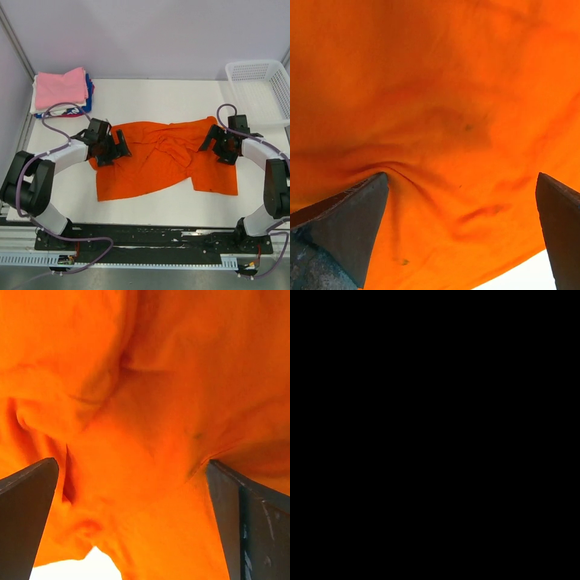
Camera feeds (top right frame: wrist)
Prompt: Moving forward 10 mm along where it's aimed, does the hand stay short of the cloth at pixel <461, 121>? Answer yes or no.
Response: Yes

